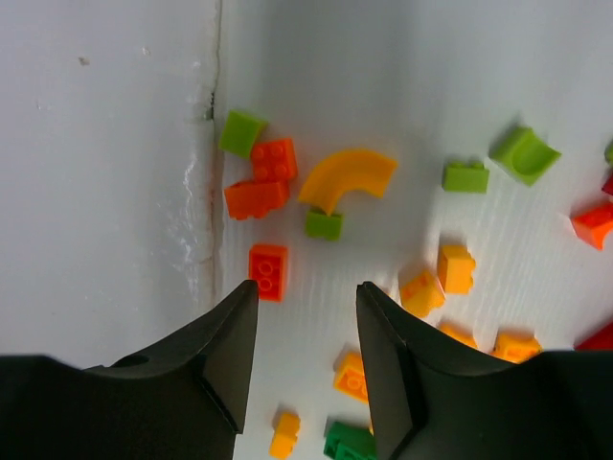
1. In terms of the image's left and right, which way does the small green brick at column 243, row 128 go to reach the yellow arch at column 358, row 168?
Right.
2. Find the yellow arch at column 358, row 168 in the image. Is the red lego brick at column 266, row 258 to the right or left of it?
Left.
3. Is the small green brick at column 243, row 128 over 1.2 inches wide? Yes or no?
No.
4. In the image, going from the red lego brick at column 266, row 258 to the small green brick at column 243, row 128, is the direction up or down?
Up.
